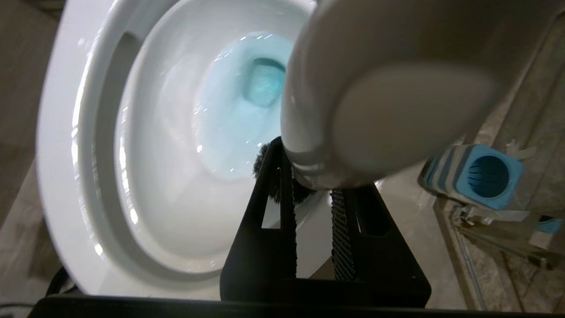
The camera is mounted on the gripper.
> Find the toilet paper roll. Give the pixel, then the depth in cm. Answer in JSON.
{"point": null, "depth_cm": null}
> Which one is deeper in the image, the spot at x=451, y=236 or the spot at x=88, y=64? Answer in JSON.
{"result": "spot at x=451, y=236"}
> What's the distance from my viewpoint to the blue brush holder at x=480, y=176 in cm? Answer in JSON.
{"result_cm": 54.0}
